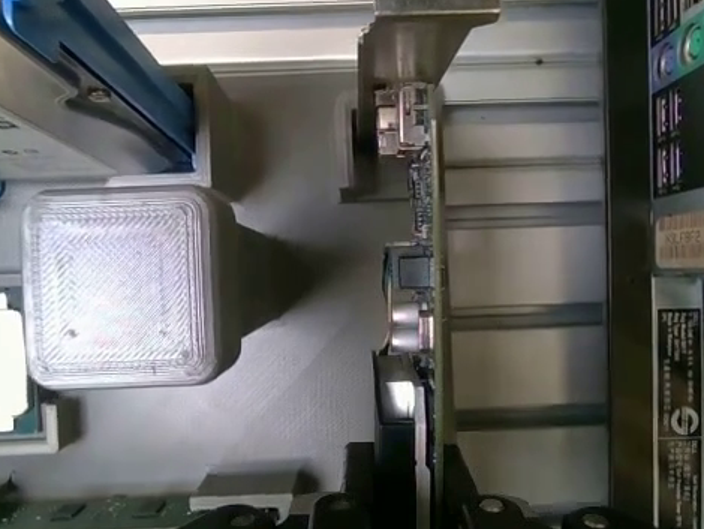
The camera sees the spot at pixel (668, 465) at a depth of 20.7 centimetres.
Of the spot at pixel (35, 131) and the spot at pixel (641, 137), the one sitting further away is the spot at pixel (641, 137).
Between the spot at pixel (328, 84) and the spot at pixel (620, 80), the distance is 10.4 centimetres.
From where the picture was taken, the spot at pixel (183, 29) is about 23.0 centimetres away.
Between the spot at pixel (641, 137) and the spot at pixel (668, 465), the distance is 11.8 centimetres.
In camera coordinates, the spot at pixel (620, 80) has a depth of 20.7 centimetres.
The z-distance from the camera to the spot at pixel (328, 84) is 22.2 centimetres.
